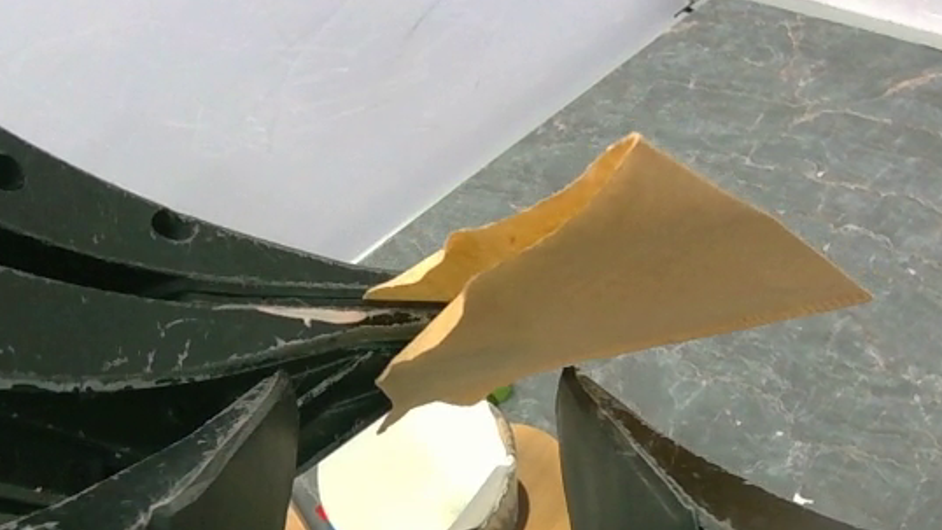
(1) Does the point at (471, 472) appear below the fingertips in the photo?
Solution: Yes.
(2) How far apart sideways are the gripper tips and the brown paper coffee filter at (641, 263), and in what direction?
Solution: Close to 0.036 m to the right.
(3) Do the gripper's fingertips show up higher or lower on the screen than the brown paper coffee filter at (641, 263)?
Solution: The gripper's fingertips are lower in the frame.
